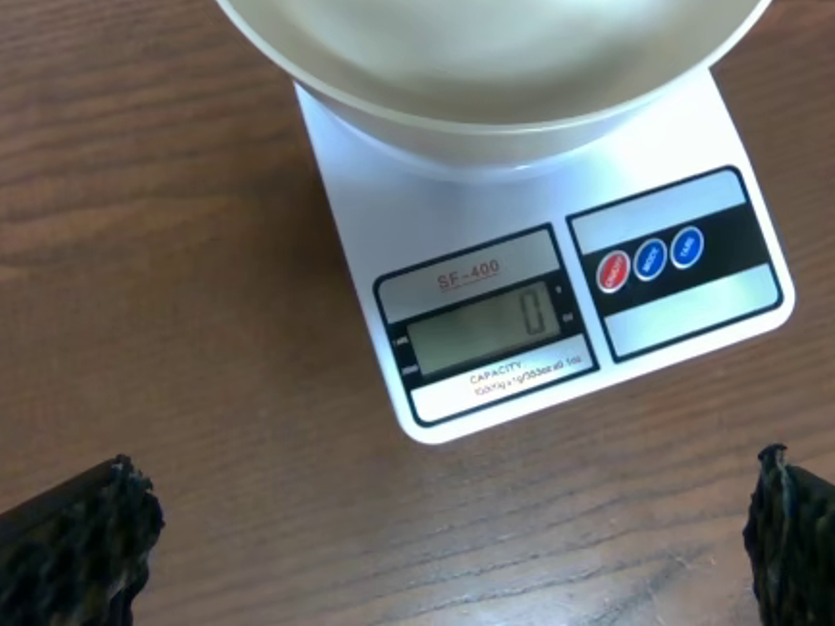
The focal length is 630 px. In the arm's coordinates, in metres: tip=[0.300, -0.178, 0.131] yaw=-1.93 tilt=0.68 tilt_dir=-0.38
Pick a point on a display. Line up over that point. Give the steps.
Display: at (508, 320)
Spot straight below the gripper: (443, 456)
Offset right in the image: about 0.023 m
Offset up in the image: about 0.047 m
Image right, in the arm's axes = (cos(yaw), sin(yaw)) = (cos(-1.93), sin(-1.93)) = (-0.352, -0.936)
Image up, in the arm's axes = (-sin(yaw), cos(yaw)) = (0.936, -0.352)
Move = offset right * image right + offset up * image up = 0.023 * (-0.352, -0.936) + 0.047 * (0.936, -0.352) = (0.036, -0.038) m
New position = tip + move = (0.300, -0.178) + (0.036, -0.038) = (0.336, -0.216) m
Distance to move = sqrt(0.036^2 + (-0.038)^2) = 0.052 m
Lined up to begin with (within 0.02 m)? 0.052 >= 0.02, so no
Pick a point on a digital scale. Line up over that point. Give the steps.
Digital scale: at (558, 278)
Spot straight below the gripper: (443, 456)
Offset right in the image: about 0.041 m
Offset up in the image: about 0.062 m
Image right, in the arm's axes = (cos(yaw), sin(yaw)) = (cos(-1.93), sin(-1.93)) = (-0.352, -0.936)
Image up, in the arm's axes = (-sin(yaw), cos(yaw)) = (0.936, -0.352)
Move = offset right * image right + offset up * image up = 0.041 * (-0.352, -0.936) + 0.062 * (0.936, -0.352) = (0.044, -0.060) m
New position = tip + move = (0.300, -0.178) + (0.044, -0.060) = (0.344, -0.238) m
Distance to move = sqrt(0.044^2 + (-0.060)^2) = 0.074 m
Lined up to begin with (within 0.02 m)? 0.074 >= 0.02, so no
